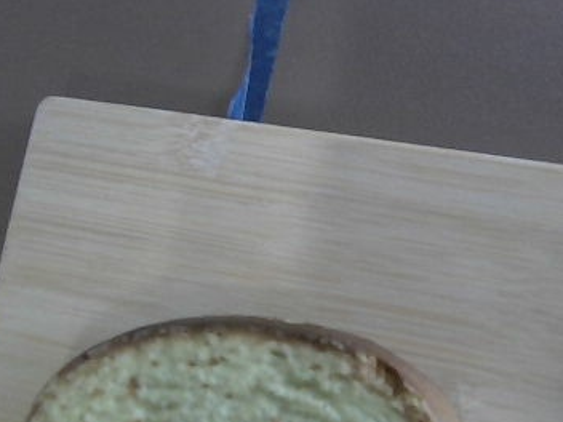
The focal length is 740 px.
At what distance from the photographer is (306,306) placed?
7.32 inches

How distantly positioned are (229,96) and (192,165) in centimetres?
2.8

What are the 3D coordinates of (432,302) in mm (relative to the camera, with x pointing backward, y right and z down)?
(-178, 37, 23)

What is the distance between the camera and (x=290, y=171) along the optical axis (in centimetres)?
19.4

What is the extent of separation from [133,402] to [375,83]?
10.6 cm

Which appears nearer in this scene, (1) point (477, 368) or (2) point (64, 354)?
(1) point (477, 368)

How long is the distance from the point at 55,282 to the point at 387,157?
9.6 cm

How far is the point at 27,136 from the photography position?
0.234 metres

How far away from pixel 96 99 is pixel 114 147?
0.028 metres

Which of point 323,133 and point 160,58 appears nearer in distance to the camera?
point 323,133

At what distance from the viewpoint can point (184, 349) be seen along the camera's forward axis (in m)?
0.172

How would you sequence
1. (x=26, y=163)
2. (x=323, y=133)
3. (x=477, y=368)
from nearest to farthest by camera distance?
(x=477, y=368)
(x=323, y=133)
(x=26, y=163)

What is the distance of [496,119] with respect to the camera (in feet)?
0.643

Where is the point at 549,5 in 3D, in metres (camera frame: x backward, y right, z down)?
(-0.198, 0.073, -0.056)

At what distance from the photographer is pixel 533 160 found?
0.588ft

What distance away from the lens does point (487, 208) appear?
0.588 ft

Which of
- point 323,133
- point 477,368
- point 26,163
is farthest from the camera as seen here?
point 26,163

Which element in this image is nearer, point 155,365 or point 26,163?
point 155,365

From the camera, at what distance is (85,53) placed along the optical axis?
0.233 m

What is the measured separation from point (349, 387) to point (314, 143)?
2.61 inches

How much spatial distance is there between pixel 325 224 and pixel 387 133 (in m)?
0.034

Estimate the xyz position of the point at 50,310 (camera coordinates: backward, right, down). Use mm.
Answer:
(-205, -62, 27)

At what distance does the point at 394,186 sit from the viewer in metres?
0.186
